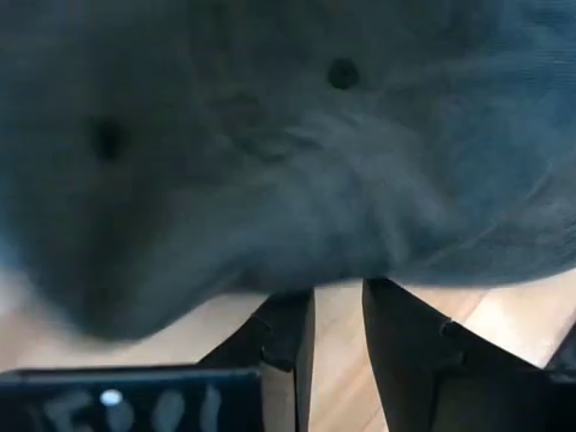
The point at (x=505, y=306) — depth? 16.9 centimetres.
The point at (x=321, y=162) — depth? 11.6 centimetres.
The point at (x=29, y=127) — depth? 9.6 centimetres.
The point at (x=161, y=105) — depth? 10.9 centimetres.
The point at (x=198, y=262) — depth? 10.3 centimetres.
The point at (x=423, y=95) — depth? 12.4 centimetres.
